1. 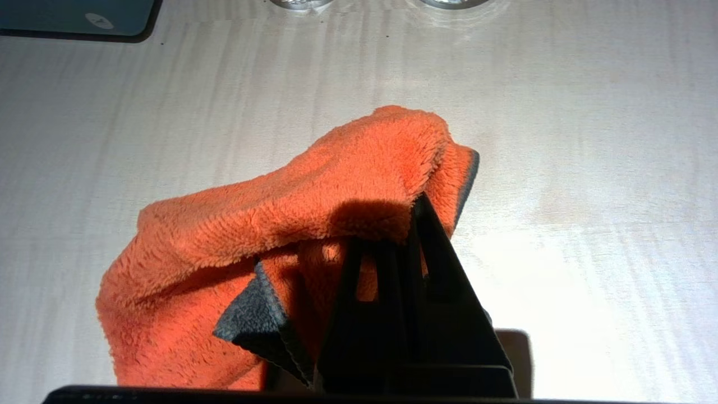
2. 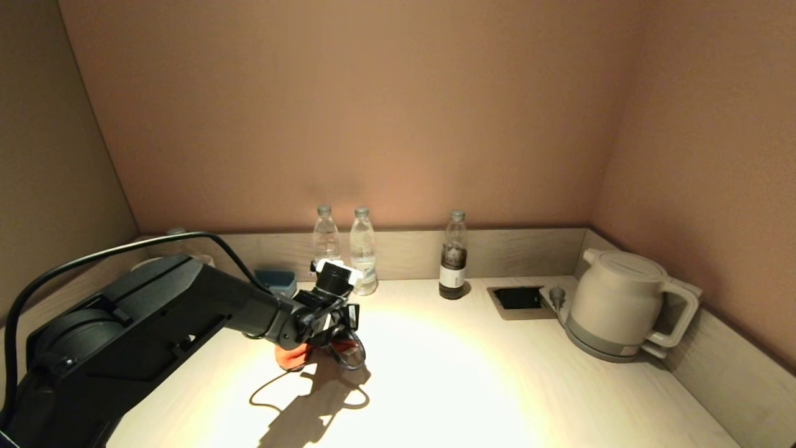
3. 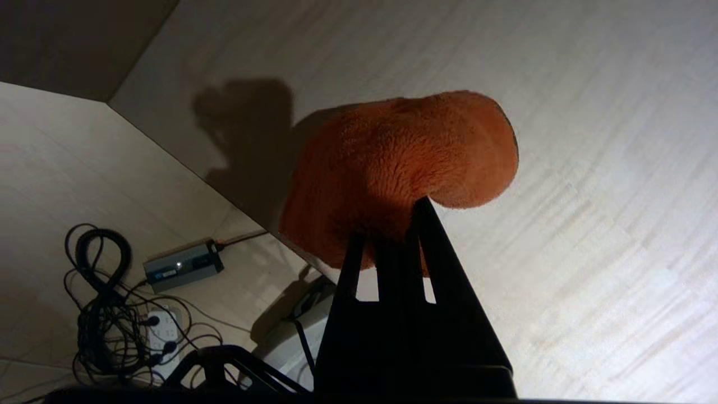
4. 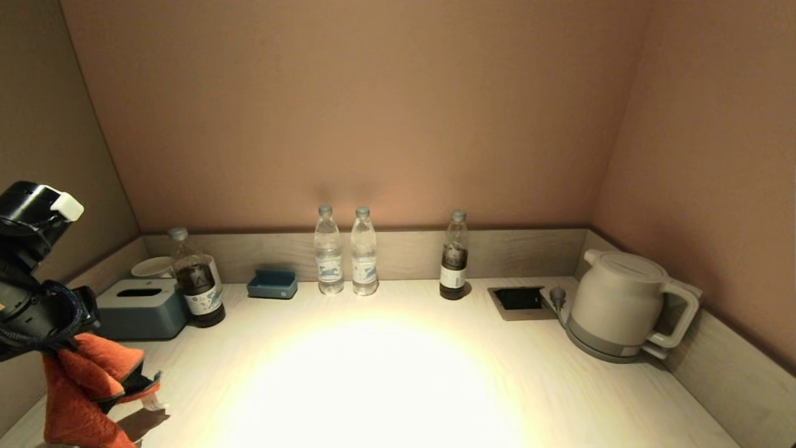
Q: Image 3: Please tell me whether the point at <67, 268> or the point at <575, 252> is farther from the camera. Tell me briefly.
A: The point at <67, 268> is farther.
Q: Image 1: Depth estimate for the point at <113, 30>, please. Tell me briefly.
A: 0.22 metres, roughly.
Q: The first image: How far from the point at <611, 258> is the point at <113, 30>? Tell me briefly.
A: Roughly 0.30 metres in a straight line.
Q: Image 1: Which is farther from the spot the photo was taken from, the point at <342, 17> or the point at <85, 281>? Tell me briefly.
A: The point at <342, 17>.
